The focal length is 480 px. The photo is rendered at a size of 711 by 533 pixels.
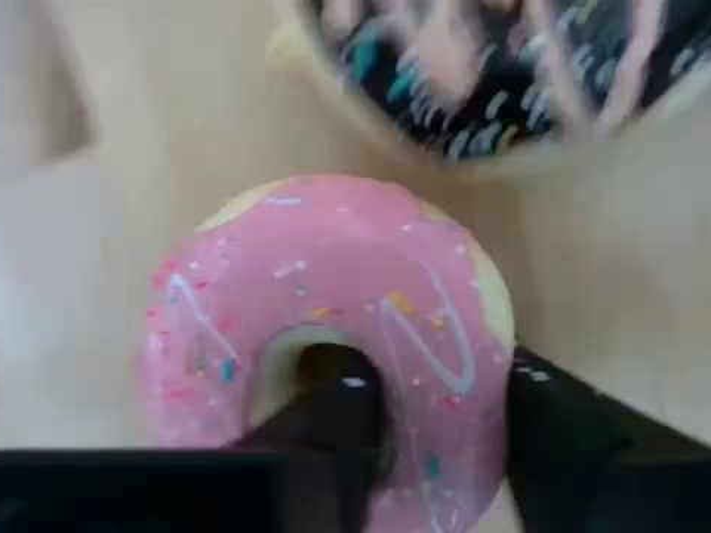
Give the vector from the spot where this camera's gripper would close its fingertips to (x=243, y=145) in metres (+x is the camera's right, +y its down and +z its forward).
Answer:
(-0.042, -0.046, 0.000)

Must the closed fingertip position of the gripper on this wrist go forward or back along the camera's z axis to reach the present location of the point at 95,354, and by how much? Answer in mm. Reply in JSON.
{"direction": "forward", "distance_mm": 26}

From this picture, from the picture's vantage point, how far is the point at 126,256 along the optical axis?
0.124 meters

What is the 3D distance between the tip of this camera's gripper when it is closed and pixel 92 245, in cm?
9.0

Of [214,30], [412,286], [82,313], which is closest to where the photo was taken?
[412,286]

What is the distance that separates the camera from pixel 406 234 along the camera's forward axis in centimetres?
7.8

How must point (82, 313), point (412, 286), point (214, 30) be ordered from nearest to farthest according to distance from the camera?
point (412, 286), point (214, 30), point (82, 313)

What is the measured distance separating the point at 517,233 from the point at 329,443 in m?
0.062

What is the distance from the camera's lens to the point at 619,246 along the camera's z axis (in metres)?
0.094

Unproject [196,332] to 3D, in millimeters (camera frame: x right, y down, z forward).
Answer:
(-28, 11, 85)

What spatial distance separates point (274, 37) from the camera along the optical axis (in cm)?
10.1

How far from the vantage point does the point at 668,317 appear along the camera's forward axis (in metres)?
0.095

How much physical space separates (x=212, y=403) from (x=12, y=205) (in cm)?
8.6

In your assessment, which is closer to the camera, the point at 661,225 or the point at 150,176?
the point at 661,225

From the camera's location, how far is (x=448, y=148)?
7.9cm

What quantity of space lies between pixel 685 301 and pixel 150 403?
0.353 feet

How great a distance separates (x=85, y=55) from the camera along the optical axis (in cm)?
11.3

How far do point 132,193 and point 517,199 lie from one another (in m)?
0.090

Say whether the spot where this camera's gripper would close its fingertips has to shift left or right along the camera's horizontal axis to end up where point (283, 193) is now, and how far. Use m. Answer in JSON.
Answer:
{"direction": "left", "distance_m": 0.030}

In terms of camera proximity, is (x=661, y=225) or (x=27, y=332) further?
(x=27, y=332)

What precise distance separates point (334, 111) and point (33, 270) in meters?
0.094

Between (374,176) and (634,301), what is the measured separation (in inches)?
2.40

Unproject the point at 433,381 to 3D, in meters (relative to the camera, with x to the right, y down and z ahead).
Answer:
(0.013, 0.019, 0.078)

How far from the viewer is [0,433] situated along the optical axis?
0.152 meters

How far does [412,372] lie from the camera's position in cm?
7.8

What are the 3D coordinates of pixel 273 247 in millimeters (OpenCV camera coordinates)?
(-13, -3, 81)

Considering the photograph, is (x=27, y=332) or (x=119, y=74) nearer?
(x=119, y=74)
